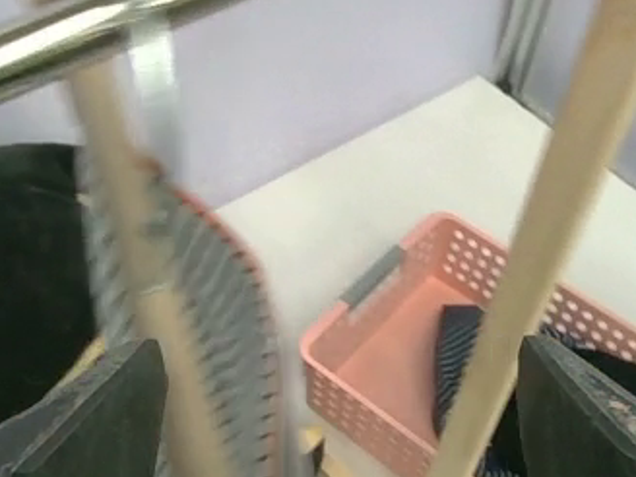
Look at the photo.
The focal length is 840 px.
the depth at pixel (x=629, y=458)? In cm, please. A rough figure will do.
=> 9
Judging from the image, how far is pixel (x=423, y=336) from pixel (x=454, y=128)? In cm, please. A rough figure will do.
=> 30
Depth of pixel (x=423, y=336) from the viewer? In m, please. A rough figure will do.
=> 0.77
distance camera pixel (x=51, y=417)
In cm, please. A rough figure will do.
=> 11
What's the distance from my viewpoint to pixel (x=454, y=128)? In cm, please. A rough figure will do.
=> 96
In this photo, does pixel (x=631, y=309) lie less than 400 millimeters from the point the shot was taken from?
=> no
